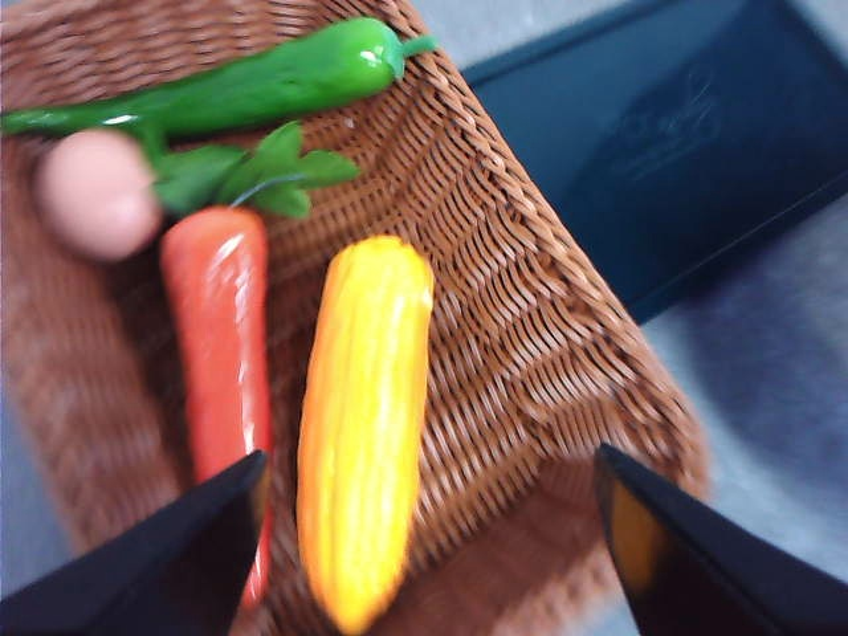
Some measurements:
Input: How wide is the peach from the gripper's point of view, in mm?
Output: 45
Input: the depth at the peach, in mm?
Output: 232
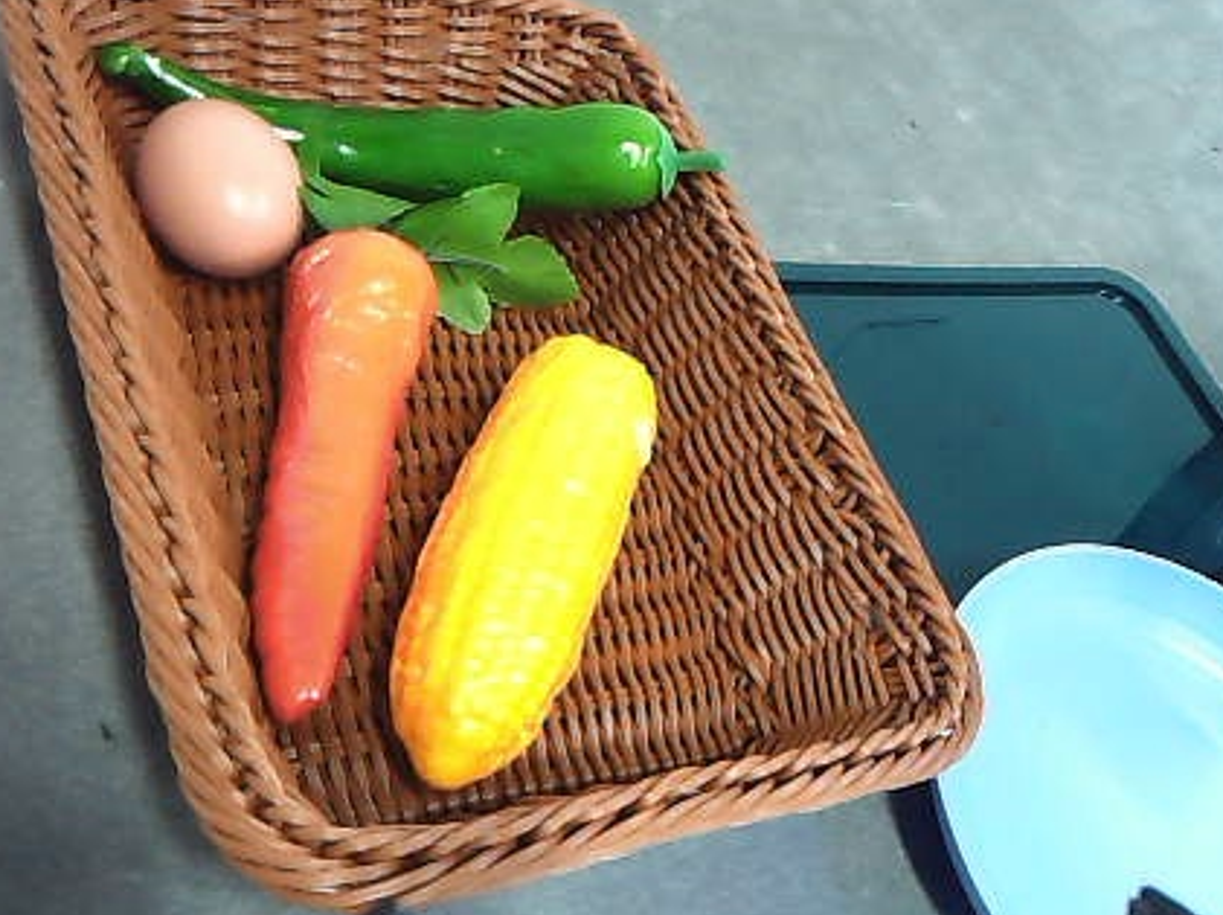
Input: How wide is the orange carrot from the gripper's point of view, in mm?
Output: 29
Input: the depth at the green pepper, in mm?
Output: 402
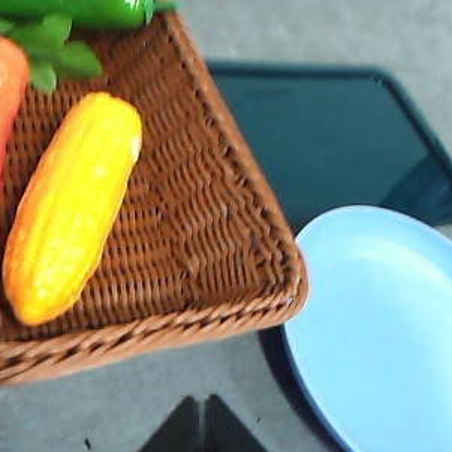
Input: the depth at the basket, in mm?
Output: 370
